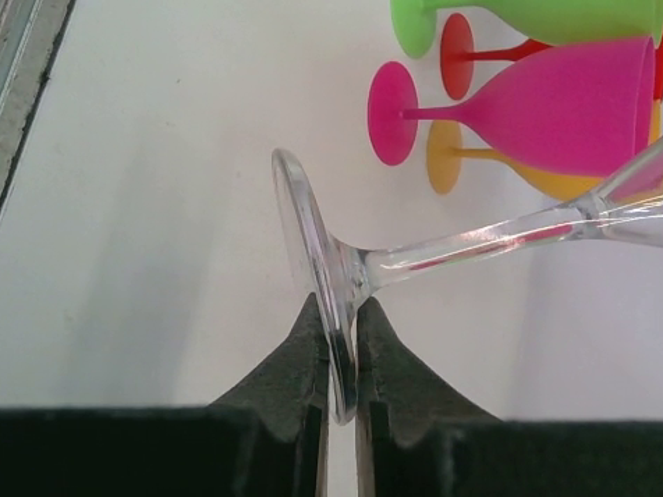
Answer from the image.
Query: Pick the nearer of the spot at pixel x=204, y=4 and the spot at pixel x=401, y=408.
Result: the spot at pixel x=401, y=408
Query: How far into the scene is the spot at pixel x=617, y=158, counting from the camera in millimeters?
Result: 289 millimeters
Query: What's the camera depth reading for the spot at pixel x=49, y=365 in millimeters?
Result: 207 millimeters
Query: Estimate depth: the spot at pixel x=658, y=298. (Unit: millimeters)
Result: 709 millimeters
